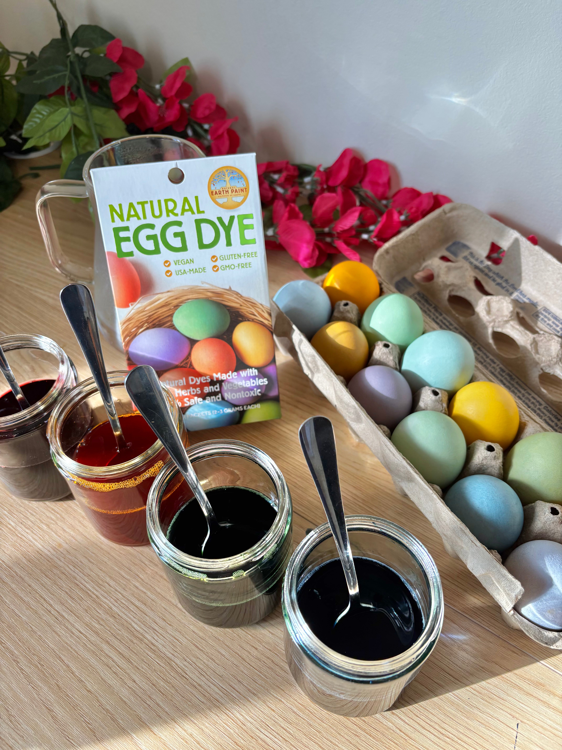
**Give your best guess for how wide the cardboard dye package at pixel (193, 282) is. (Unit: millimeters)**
86 mm

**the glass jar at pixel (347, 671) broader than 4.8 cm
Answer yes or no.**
yes

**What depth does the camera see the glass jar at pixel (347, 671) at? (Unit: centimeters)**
34.4 cm

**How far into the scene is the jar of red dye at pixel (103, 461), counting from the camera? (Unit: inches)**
16.8 in

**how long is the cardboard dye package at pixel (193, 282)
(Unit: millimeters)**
151 mm

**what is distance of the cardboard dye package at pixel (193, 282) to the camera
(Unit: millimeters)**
448 mm

